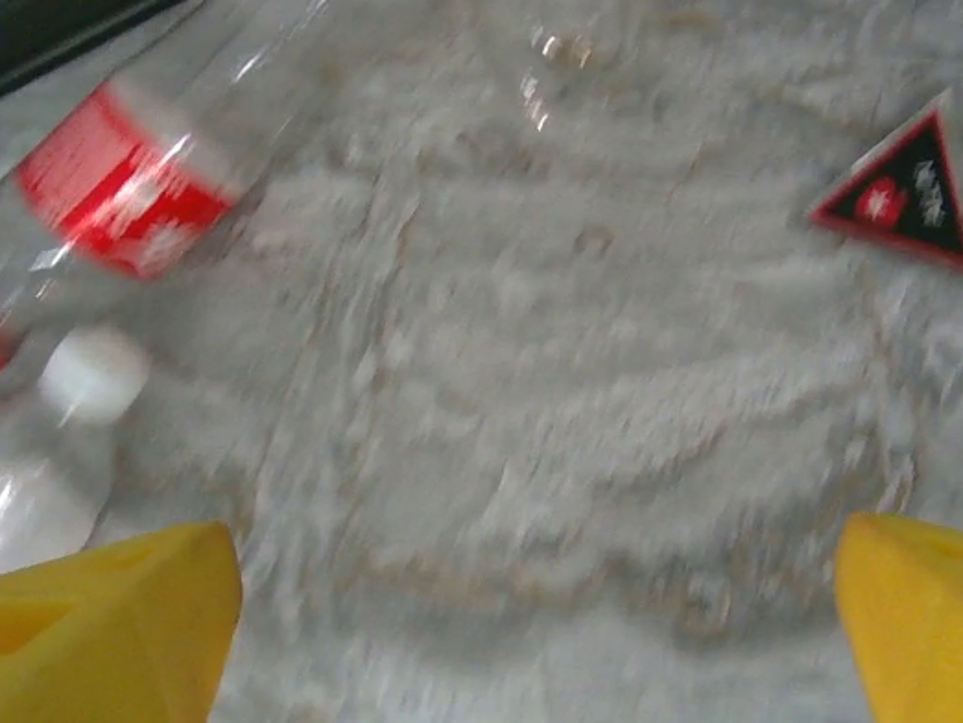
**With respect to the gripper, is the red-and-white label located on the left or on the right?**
left

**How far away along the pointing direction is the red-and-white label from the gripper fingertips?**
7 in

